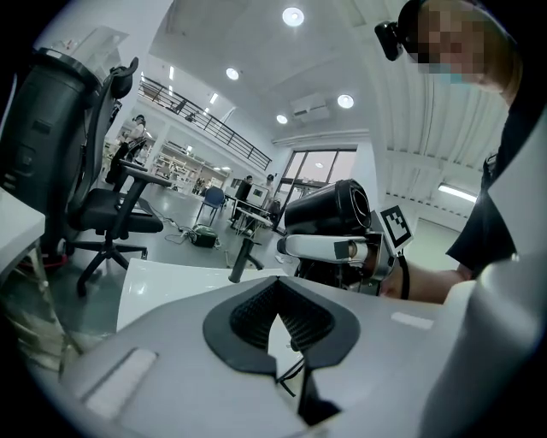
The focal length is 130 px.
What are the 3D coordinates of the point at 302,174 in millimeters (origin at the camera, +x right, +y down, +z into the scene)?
(1227, -1860, 5784)

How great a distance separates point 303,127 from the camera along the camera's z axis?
525.4 cm

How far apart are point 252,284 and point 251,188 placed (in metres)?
2.897

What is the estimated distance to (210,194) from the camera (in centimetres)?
259.0

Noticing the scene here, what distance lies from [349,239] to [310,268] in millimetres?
61

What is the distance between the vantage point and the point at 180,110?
140.84 inches

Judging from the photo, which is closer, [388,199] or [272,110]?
[388,199]

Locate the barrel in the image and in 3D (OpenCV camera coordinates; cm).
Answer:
(329,209), at (6.2, -0.7, 14.1)

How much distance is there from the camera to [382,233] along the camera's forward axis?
13.0 centimetres

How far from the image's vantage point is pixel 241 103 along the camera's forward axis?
4.591m

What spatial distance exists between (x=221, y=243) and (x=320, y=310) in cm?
213.7

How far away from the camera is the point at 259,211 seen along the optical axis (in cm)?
307.2

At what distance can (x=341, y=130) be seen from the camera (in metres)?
4.117

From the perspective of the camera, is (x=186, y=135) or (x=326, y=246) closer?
(x=326, y=246)

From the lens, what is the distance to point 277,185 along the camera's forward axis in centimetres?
637.6

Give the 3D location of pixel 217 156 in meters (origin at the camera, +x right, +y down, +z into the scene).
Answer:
(-2.565, -2.593, 5.117)

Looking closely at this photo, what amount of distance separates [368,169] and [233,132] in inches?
222.91
